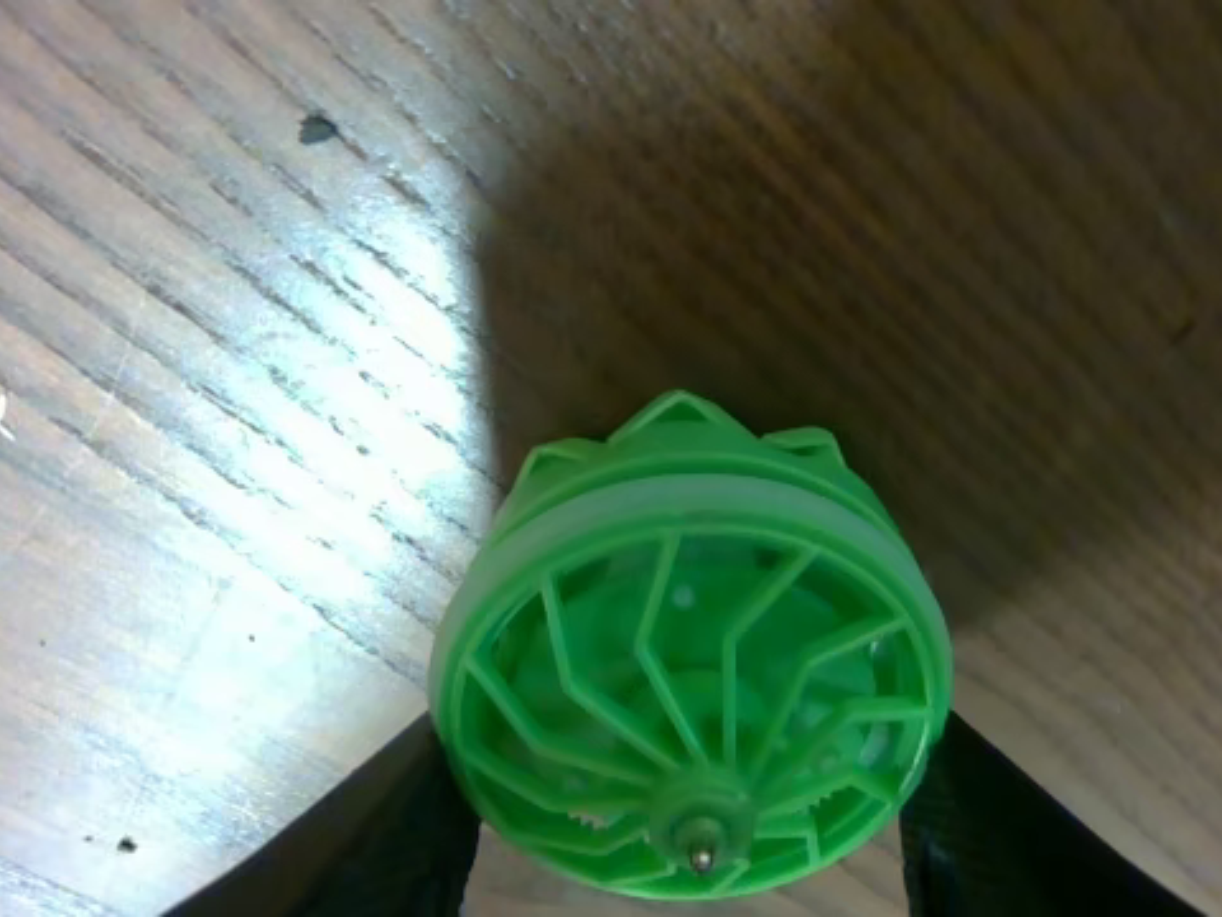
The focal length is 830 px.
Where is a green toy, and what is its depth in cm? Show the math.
Position in the image: (691, 676)
Edges: (449, 755), (915, 561)
Apparent span = √((915 − 449)² + (755 − 561)²) = 505 px
True span ≈ 4.9 cm
Distance from the camera = focal length × true span ÷ apparent span = 830 × 4.9 ÷ 505 = 8.1 cm
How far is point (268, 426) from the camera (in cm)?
9.2
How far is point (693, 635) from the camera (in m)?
0.078
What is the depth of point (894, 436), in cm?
9.3
